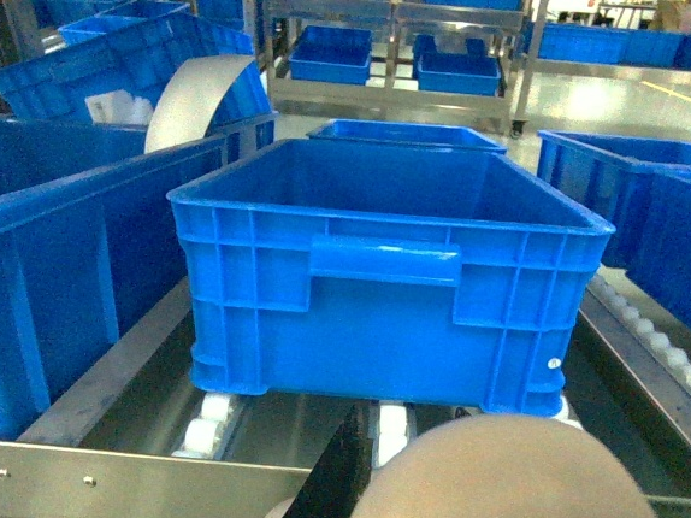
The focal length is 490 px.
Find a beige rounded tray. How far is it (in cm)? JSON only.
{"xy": [503, 506], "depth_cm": 6.6}
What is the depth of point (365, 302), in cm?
36.4
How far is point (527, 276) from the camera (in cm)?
34.7
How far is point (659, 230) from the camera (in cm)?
67.1
